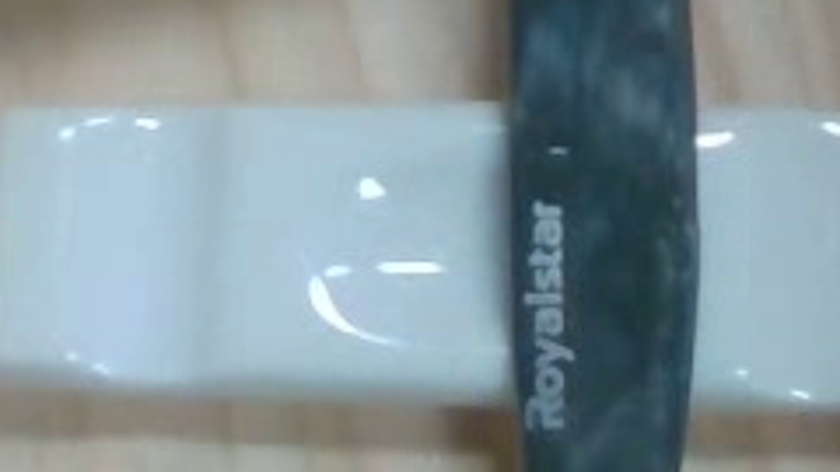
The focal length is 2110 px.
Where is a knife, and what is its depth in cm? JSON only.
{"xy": [603, 236], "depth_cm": 22.8}
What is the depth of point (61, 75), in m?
0.250
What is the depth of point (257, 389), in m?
0.235
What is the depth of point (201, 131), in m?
0.237
